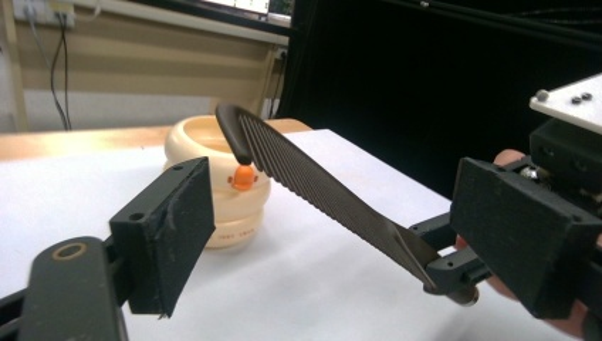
I want the one farther from the camera, point x=438, y=228 or point x=185, y=145.
point x=185, y=145
Let me know the depth of point x=430, y=90. [inches] No need to be exact. Leave out the unit.
46
How distant is the cup seen at x=237, y=213 from point x=53, y=87 in inches? No need to be exact. Leave out the unit.
56
How far back from the lens is the cup seen at x=237, y=213 in inches? No need to be exact. Leave out the unit.
11
What's the distance between point x=334, y=300 and point x=438, y=228 in inches? No need to be exact. Leave out the unit.
5
Figure out whether point x=36, y=235 or point x=53, y=87 is nearer the camera.
point x=36, y=235
Using depth, how far is point x=308, y=294 from point x=430, y=90 in inches? No need to be exact. Leave out the unit.
44
